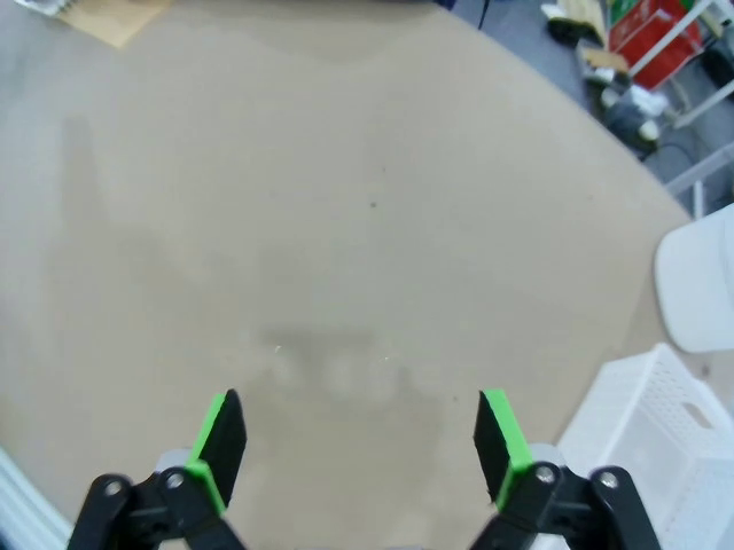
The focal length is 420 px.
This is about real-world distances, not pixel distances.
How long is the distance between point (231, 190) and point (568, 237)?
0.286 meters

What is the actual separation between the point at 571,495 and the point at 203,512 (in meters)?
0.087

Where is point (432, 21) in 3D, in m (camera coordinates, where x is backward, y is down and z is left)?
(-0.363, -0.271, -0.067)

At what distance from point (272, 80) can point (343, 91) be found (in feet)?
0.206

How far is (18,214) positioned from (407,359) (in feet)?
1.175

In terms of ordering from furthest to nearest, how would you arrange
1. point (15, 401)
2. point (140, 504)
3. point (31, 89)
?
1. point (31, 89)
2. point (15, 401)
3. point (140, 504)

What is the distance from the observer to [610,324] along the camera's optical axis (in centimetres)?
33.1

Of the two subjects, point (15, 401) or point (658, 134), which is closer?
point (15, 401)

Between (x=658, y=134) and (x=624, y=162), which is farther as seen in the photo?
(x=658, y=134)

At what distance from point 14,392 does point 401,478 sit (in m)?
0.325

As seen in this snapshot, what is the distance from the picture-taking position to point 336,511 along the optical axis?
0.899ft

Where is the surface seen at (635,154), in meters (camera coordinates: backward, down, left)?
(-1.490, -0.575, -1.171)

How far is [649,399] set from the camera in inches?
12.12

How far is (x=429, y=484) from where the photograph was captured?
28.7 cm

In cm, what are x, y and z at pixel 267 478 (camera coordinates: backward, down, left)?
(-27.2, 13.8, 7.1)

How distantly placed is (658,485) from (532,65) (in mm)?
1675

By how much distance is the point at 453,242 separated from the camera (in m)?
0.322

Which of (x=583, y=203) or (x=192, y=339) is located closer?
(x=192, y=339)

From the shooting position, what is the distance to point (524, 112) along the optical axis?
35.7 cm

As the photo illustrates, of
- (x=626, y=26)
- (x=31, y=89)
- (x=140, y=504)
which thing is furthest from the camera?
(x=626, y=26)

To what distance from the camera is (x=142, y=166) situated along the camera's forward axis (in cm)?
29.6

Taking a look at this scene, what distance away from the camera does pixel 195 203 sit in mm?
298

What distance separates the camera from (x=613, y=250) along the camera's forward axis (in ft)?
1.132
